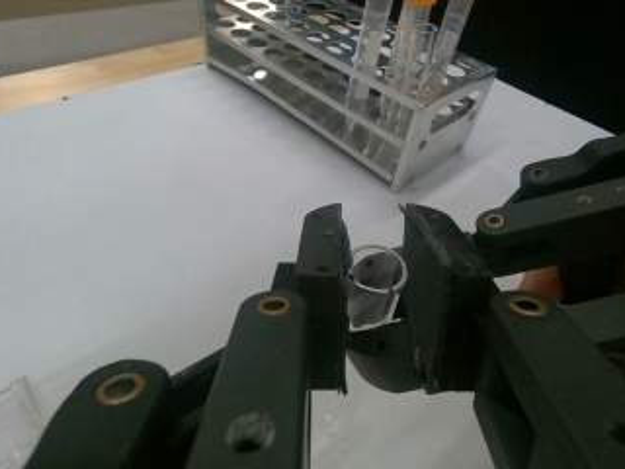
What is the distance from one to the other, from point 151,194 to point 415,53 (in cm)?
20.3

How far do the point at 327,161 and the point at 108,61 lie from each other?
11.21 inches

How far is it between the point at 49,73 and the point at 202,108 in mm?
180

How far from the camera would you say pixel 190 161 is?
0.317 metres

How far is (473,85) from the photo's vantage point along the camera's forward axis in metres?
0.301

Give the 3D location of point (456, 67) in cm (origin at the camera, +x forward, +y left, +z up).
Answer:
(30.9, -10.6, 12.4)

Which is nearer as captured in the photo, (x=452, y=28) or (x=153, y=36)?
(x=452, y=28)

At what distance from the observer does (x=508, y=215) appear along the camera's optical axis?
0.119 m

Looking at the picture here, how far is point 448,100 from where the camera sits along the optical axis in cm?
28.1

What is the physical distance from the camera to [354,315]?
0.356ft

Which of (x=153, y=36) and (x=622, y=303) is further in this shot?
(x=153, y=36)

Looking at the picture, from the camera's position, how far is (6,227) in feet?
0.843

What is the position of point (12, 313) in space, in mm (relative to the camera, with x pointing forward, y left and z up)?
(219, 151, -40)

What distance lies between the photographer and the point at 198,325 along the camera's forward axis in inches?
8.79

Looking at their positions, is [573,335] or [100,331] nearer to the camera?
[573,335]

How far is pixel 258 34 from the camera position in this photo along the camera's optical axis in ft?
1.205

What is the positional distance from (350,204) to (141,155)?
158 millimetres

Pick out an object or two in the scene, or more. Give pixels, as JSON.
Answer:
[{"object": "clear open tube", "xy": [375, 280]}]
